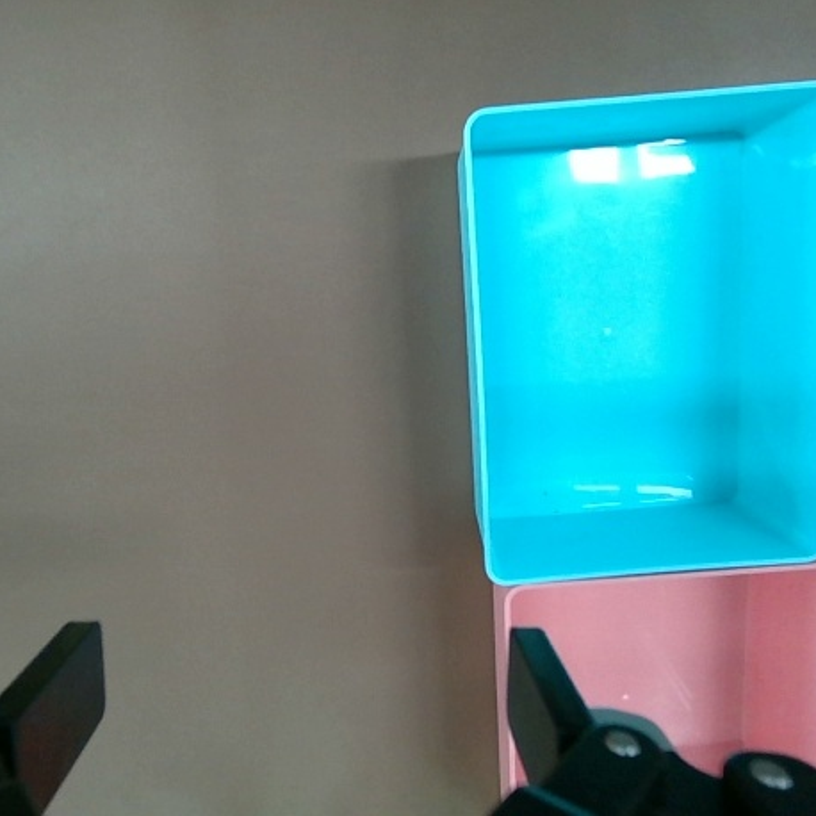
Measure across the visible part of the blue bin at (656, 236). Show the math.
Real span: about 31.7 cm
Opposite edges: (651, 94), (675, 571)
Apparent span = sqrt((675 - 651)^2 + (571 - 94)^2) = 478 px
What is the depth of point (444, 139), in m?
0.526
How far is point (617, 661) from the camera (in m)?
0.599
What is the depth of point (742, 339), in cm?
55.2
